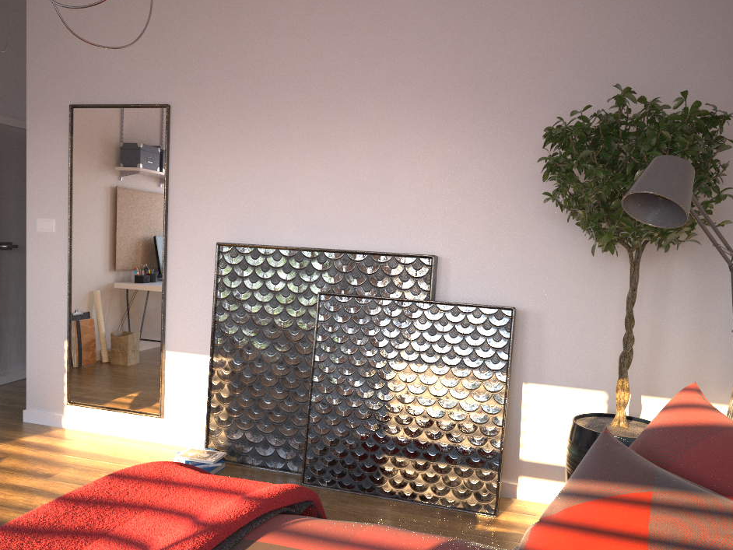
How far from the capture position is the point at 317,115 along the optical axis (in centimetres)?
378

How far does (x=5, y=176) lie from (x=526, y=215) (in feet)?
13.2

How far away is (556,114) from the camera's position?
11.2 ft

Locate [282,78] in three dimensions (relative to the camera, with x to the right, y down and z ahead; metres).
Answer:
(-0.46, -1.07, 3.83)

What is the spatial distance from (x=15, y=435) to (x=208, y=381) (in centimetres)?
132

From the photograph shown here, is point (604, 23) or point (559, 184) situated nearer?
point (559, 184)

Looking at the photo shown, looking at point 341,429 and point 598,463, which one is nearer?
point 598,463

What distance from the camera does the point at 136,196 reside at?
4.11m

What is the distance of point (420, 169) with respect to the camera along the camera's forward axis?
363 centimetres

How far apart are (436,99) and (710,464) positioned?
254 centimetres

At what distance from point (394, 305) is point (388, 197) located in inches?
23.1

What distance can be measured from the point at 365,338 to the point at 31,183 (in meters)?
2.41

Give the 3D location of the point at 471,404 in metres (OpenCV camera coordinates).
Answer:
(0.52, 0.64, 3.38)

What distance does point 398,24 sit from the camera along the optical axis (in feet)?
11.9

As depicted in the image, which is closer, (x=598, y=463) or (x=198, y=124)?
(x=598, y=463)

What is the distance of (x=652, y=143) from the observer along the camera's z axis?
266 cm

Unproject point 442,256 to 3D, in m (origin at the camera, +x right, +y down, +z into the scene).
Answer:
(0.40, -0.10, 3.62)

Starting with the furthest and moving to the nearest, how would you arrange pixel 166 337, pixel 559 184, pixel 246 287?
pixel 166 337, pixel 246 287, pixel 559 184

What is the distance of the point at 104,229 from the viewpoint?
4.18m

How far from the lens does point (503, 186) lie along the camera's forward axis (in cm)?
351

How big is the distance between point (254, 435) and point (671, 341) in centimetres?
223

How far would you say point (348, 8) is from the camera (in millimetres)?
3704

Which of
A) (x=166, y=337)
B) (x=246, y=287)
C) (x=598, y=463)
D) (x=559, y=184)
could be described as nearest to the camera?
(x=598, y=463)
